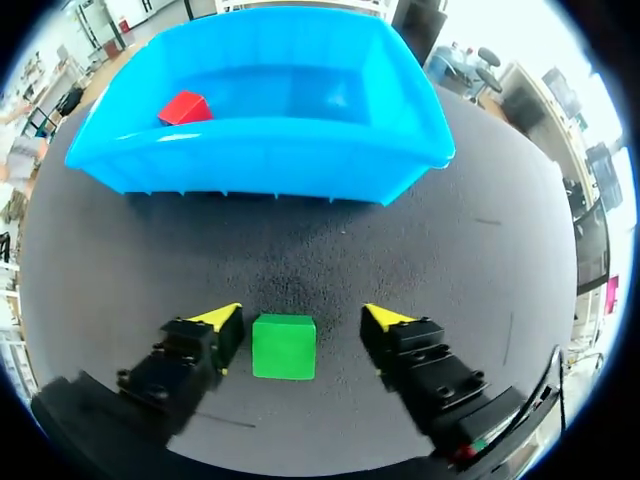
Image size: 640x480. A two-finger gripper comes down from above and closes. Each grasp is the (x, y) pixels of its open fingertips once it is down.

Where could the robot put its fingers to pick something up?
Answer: [[239, 337], [331, 341]]

